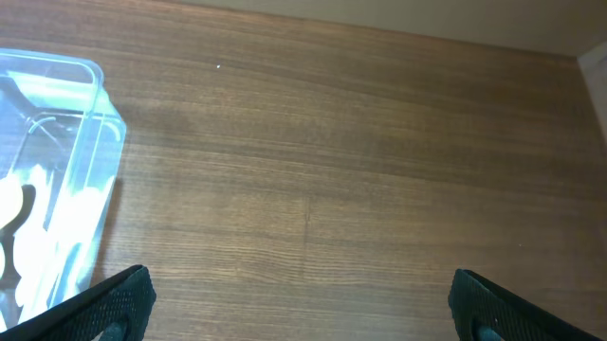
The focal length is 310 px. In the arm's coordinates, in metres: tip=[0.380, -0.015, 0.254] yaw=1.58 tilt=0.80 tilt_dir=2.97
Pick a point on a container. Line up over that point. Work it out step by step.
Container: at (62, 124)
Where the gripper would land: (257, 283)
Error right in the picture ≈ -0.240 m
Error up in the picture ≈ 0.175 m
Picture right, in the arm's axes = (cos(yaw), sin(yaw)) = (cos(1.58), sin(1.58)) = (-0.009, 1.000)
Picture up, in the arm's axes = (-sin(yaw), cos(yaw)) = (-1.000, -0.009)
Move = error right · picture right + error up · picture up = -0.240 · (-0.009, 1.000) + 0.175 · (-1.000, -0.009) = (-0.173, -0.242) m
New position = tip + move = (0.380, -0.015) + (-0.173, -0.242) = (0.207, -0.257) m
Distance to move = √((-0.173)² + (-0.242)²) = 0.297 m
Already lined up (within 0.02 m)? 0.297 ≥ 0.02, so no
